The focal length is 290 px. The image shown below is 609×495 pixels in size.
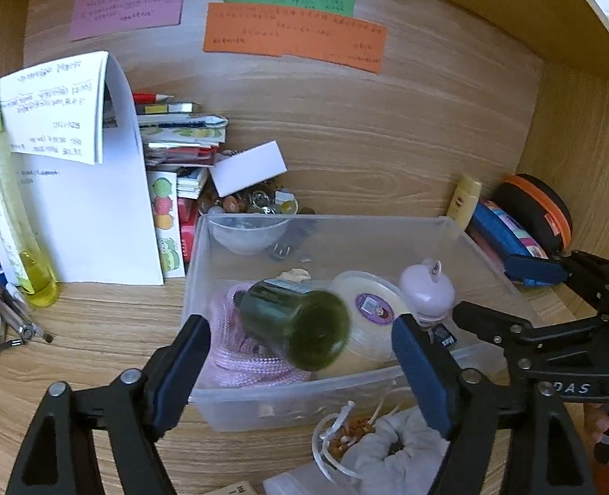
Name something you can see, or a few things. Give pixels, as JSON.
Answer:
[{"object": "tall yellow spray bottle", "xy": [10, 204]}, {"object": "pink cord", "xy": [251, 357]}]

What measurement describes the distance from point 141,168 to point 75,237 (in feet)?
0.35

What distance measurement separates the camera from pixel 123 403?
0.185 feet

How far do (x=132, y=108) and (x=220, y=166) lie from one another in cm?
11.6

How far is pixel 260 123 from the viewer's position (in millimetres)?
307

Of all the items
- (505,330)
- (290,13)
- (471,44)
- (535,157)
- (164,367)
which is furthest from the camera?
(535,157)

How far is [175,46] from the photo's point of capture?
9.07 inches

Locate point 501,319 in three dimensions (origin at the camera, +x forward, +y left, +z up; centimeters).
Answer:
(12.6, -10.9, -4.0)

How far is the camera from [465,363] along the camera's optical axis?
0.15 m

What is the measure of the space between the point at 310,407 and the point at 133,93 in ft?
1.06

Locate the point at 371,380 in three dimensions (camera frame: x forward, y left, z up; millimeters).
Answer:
(129, -34, -67)

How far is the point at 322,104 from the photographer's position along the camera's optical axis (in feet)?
1.01

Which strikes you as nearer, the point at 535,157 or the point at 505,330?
the point at 505,330

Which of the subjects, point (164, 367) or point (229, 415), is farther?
point (229, 415)

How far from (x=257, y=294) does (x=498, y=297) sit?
0.21 m

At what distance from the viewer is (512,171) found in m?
0.41

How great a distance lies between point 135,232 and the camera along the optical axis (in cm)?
22.0

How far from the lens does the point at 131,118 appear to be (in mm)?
155
